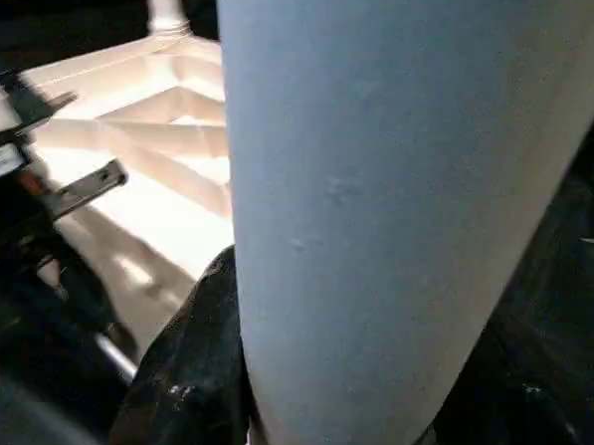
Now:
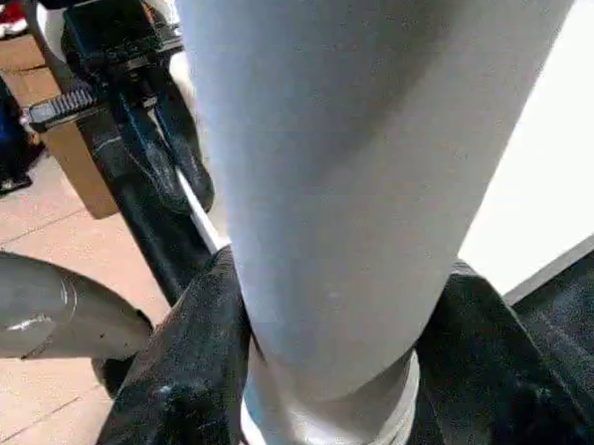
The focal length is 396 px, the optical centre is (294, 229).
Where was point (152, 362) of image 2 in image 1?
on the gripper
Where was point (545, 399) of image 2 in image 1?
on the gripper
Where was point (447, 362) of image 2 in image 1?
on the gripper
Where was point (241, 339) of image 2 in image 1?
on the gripper
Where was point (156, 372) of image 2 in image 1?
on the gripper
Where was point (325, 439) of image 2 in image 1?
out of view
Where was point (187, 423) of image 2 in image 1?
on the gripper
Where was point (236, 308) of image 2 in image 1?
on the gripper
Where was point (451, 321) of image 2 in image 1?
on the gripper
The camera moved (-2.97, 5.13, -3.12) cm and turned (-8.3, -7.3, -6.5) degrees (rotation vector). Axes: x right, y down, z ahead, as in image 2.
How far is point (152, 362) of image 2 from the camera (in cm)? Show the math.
Same point in image 1: it moves with the camera, so can't triangulate
Estimated depth ≈ 6.5 cm
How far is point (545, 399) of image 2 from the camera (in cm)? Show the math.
Same point in image 1: it moves with the camera, so can't triangulate
Estimated depth ≈ 5.9 cm
